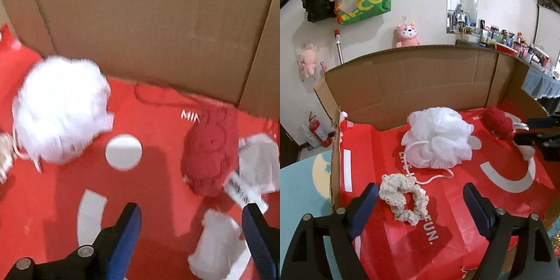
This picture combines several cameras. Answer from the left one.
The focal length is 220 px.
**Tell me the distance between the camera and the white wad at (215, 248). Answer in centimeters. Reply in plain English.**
The picture puts the white wad at (215, 248) at a depth of 12.3 centimetres.

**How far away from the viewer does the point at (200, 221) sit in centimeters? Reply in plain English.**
The camera is separated from the point at (200, 221) by 15.3 centimetres.

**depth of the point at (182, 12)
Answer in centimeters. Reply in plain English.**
From the lens, the point at (182, 12) is about 13.6 centimetres away.

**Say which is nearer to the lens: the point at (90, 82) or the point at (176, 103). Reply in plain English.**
Checking the point at (90, 82) against the point at (176, 103), the one with less depth is the point at (90, 82).

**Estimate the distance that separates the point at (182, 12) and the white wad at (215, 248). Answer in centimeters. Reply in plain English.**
Measured in 3D, the distance from the point at (182, 12) to the white wad at (215, 248) is 16.1 centimetres.

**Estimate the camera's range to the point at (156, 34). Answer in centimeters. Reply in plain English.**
The distance from the camera to the point at (156, 34) is 16.3 centimetres.

